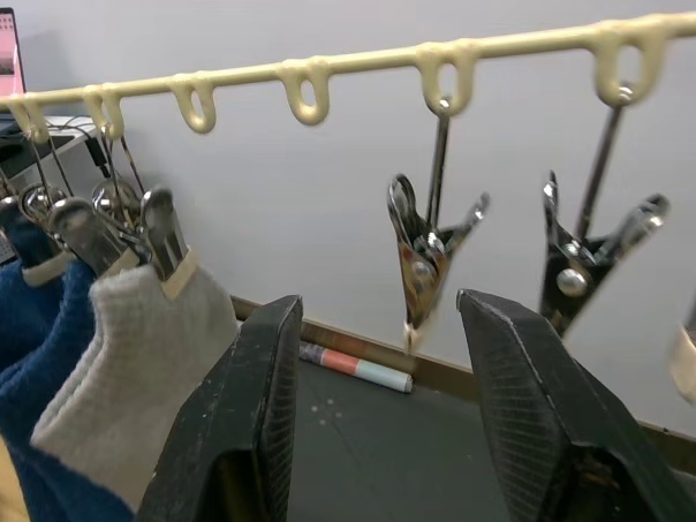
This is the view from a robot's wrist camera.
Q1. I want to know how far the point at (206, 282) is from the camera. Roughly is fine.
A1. 20 centimeters

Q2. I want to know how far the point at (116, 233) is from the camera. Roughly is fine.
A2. 16 centimeters

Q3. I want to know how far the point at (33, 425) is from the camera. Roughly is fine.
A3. 17 centimeters

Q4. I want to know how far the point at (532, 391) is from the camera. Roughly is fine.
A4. 7 centimeters

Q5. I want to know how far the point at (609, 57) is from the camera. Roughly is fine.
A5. 12 centimeters

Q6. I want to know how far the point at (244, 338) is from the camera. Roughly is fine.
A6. 8 centimeters

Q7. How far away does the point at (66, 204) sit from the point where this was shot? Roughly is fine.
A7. 15 centimeters

